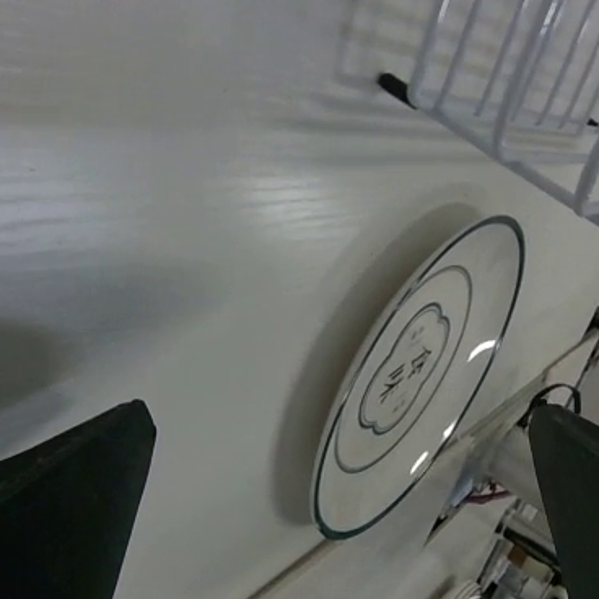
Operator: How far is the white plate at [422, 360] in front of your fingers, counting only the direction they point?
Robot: The forward offset of the white plate at [422, 360] from the gripper's fingertips along the approach axis is 12.7 cm.
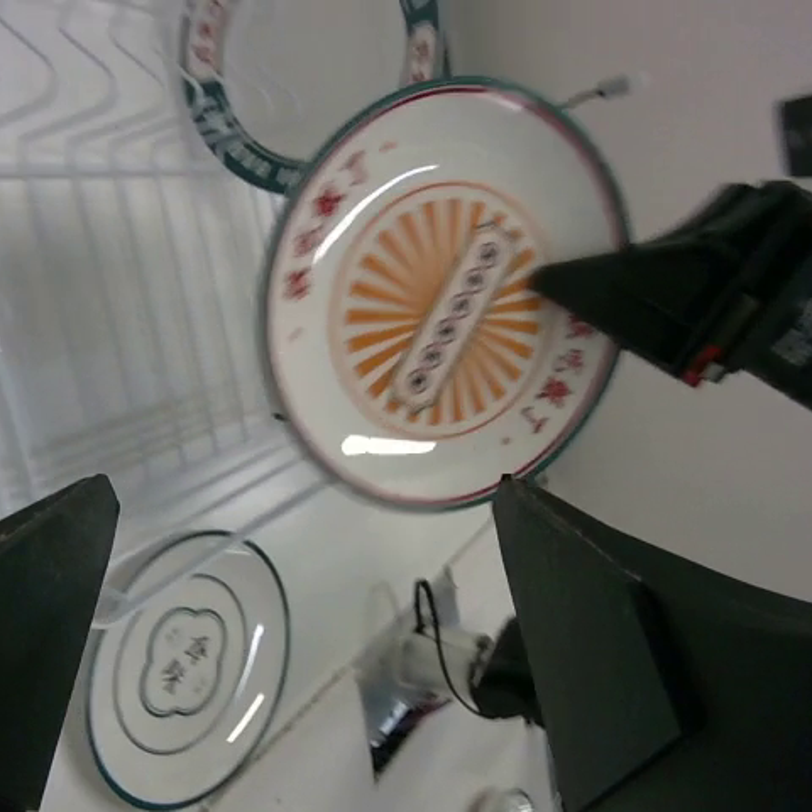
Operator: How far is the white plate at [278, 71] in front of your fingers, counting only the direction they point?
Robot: The forward offset of the white plate at [278, 71] from the gripper's fingertips along the approach axis is 36.5 cm.
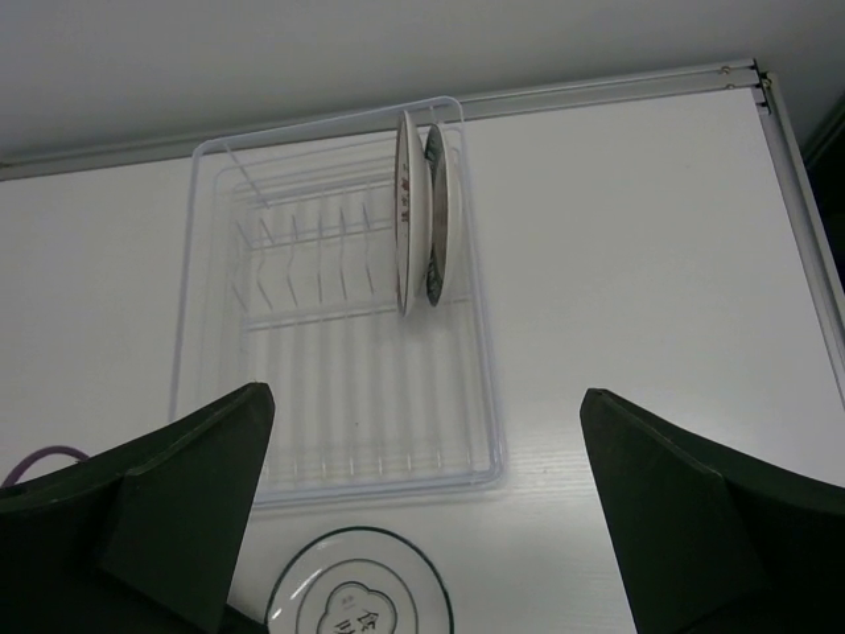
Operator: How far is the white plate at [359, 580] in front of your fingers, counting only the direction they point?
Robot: The forward offset of the white plate at [359, 580] from the gripper's fingertips along the approach axis is 6.4 cm.
